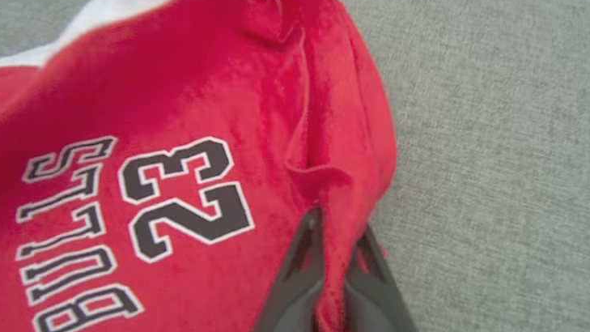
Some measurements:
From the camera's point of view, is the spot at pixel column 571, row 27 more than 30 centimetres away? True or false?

False

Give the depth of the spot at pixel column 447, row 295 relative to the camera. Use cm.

11.6

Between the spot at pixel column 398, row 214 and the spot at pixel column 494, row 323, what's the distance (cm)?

4.3

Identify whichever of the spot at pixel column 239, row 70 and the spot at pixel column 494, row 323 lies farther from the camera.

spot at pixel column 239, row 70

